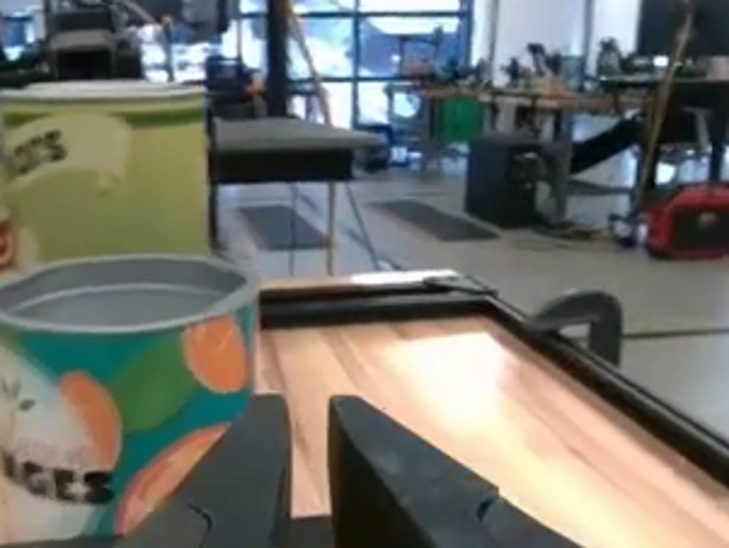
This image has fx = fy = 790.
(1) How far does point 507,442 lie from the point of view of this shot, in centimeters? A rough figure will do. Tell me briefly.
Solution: From the viewpoint of this photo, point 507,442 is 55 centimeters away.
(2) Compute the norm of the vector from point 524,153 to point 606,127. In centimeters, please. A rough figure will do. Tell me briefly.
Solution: The estimated distance from point 606,127 to point 524,153 is 60 centimeters.
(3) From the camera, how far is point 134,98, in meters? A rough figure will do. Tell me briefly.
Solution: Measured from the camera, point 134,98 is 0.23 meters away.
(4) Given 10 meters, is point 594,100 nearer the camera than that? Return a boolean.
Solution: true
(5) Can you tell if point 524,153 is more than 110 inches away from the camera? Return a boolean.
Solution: true
